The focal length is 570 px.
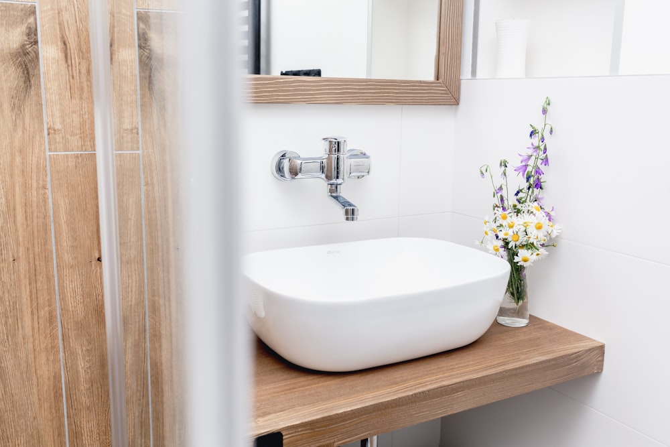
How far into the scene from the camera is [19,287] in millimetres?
1104

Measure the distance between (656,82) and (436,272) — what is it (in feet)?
1.99

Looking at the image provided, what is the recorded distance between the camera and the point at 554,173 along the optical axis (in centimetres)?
129

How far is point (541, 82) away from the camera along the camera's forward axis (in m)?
1.29

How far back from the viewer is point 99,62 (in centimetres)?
58

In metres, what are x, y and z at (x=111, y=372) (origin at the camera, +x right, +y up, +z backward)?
(-0.28, -0.19, -0.71)

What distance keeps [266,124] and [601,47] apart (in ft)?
2.53

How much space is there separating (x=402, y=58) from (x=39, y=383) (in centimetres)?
110

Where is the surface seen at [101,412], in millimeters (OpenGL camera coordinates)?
(-489, -396, -1190)

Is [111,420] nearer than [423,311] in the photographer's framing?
Yes

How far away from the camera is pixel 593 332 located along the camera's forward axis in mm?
1224

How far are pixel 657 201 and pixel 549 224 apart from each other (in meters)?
0.22

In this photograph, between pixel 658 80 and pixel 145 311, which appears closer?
pixel 145 311

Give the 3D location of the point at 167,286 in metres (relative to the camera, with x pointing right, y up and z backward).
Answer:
(-0.08, -0.03, -0.28)

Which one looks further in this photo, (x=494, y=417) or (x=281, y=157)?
(x=494, y=417)

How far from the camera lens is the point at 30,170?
1084 mm

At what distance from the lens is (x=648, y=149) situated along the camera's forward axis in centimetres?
108

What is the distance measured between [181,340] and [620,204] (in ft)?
3.63

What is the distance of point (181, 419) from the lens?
0.86 ft

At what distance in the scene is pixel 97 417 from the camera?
1.20m

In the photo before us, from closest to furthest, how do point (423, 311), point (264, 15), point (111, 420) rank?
point (111, 420) < point (423, 311) < point (264, 15)

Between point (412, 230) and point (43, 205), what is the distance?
90cm

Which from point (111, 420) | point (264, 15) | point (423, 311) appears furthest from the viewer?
point (264, 15)
